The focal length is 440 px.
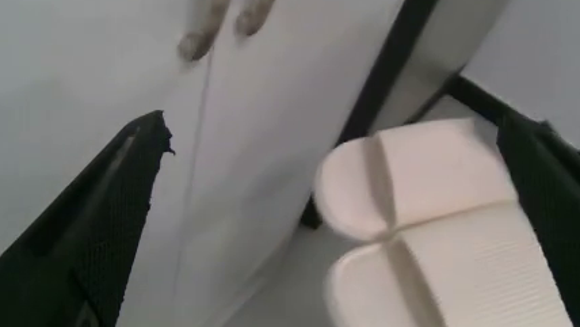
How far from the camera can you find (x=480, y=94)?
143.1cm

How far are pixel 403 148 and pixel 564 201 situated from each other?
0.228 meters

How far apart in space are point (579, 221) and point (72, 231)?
0.100m

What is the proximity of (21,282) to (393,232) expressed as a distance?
250mm

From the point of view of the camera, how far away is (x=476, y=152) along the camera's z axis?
0.312 m

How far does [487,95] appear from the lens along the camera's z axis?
1413mm

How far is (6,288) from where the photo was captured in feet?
0.236

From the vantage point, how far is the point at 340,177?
323 mm

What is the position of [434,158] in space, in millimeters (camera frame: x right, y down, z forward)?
(102, -4, 313)

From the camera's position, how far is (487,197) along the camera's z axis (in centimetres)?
29.6

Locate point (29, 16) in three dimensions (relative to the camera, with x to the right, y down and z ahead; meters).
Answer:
(-0.075, -0.042, 0.125)

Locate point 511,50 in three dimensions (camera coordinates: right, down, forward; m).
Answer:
(0.657, -0.335, 1.279)

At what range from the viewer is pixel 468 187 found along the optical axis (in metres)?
0.299

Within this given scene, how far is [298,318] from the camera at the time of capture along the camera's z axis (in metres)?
0.850

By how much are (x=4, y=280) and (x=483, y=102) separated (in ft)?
5.059

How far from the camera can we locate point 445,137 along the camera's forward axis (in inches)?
12.74
